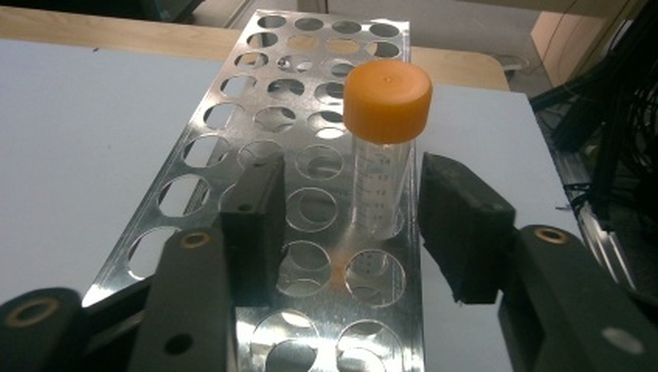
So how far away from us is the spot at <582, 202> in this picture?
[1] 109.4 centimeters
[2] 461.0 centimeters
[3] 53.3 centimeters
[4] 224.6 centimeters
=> 1
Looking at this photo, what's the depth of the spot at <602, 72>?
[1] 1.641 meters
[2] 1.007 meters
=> 2
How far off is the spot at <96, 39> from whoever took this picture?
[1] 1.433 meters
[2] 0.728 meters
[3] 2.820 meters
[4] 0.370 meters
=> 4
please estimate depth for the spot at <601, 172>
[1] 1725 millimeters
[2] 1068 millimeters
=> 2
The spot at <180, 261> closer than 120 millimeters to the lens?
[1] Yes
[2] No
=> 1
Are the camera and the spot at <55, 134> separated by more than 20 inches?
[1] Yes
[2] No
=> 2
